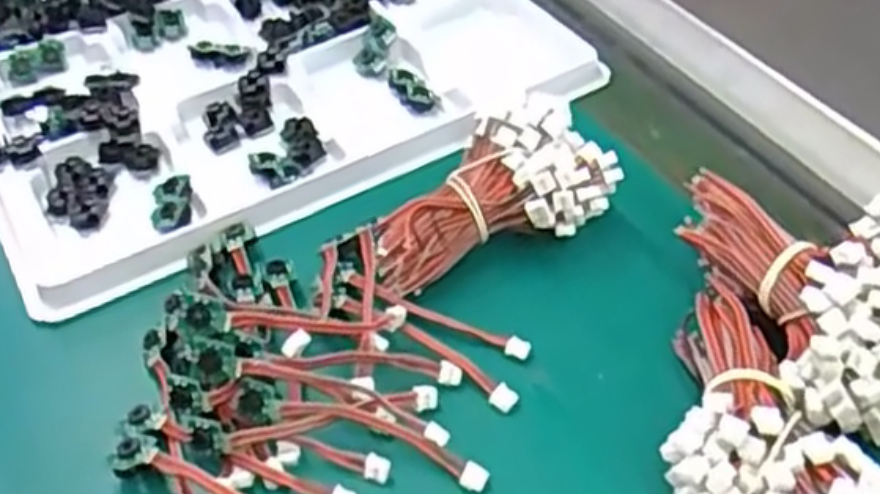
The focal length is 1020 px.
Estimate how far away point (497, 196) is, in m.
0.390
